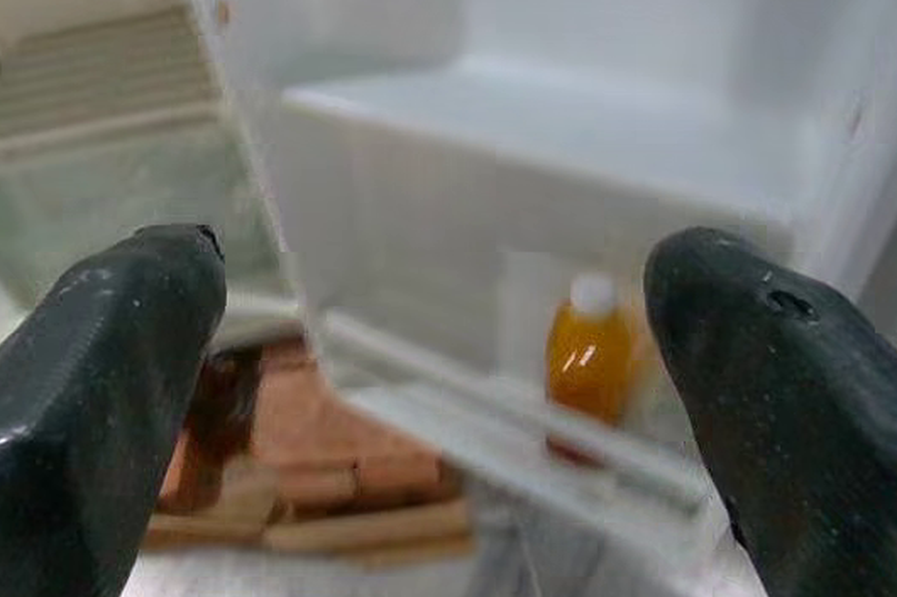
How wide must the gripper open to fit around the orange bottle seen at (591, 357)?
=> Approximately 5.8 cm.
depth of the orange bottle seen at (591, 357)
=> Approximately 45.7 cm.
